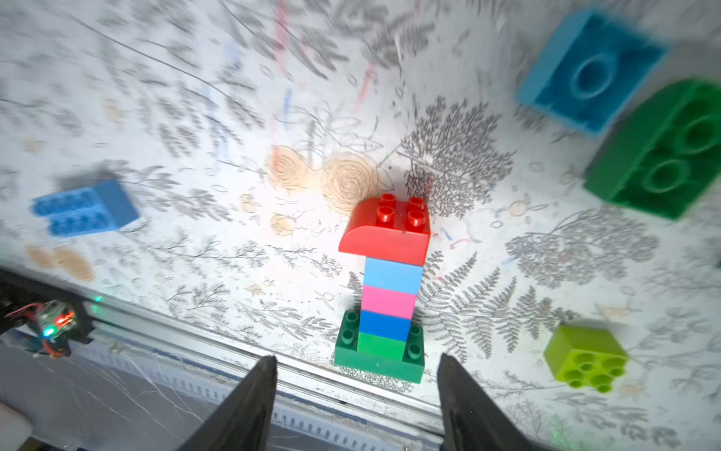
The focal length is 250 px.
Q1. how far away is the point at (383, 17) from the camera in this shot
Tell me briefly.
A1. Somewhere near 11.6 cm.

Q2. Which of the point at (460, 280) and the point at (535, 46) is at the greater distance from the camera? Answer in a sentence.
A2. The point at (460, 280), it's more distant.

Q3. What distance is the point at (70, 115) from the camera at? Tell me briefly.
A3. Depth: 17.1 cm.

